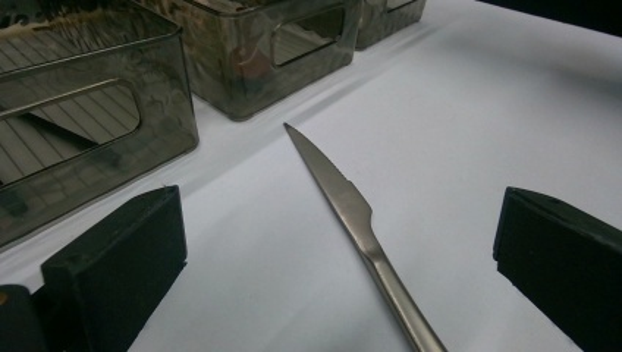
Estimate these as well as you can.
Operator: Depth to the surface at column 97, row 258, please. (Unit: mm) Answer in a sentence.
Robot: Seen from the camera, the surface at column 97, row 258 lies at a depth of 58 millimeters.
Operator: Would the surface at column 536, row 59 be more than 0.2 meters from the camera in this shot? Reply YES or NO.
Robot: YES
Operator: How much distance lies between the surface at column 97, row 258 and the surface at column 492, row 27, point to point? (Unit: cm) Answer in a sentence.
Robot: The surface at column 97, row 258 and the surface at column 492, row 27 are 49.7 centimeters apart.
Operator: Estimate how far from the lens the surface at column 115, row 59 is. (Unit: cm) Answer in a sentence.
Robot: Along the camera's viewing axis, the surface at column 115, row 59 is 14.6 centimeters out.
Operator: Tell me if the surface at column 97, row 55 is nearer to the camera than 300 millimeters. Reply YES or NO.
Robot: YES
